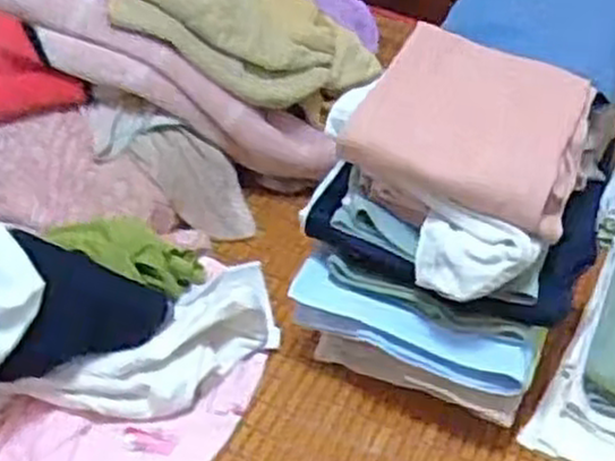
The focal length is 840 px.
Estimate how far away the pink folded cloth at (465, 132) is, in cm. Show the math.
Endpoints: (356, 105), (577, 182)
Physical size ~ 23.9 cm
Size in pixels = sqrt((577 - 356)**2 + (182 - 105)**2) = 234 px
Distance from the camera = focal length * physical size / size in pixels = 840 * 23.9 / 234 = 85.8 cm
